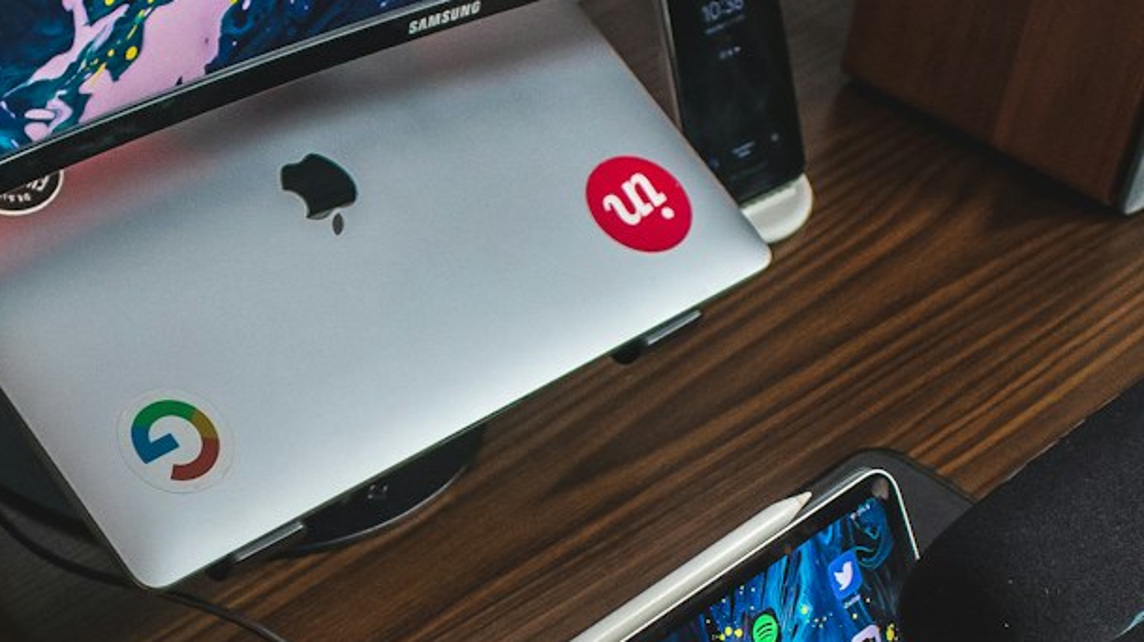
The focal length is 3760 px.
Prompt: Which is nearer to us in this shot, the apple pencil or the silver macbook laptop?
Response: The apple pencil

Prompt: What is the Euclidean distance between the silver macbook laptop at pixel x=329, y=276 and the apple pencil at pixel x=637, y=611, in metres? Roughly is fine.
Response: Roughly 0.3 m

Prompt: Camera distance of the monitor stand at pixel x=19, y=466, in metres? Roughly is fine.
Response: Roughly 1.5 m

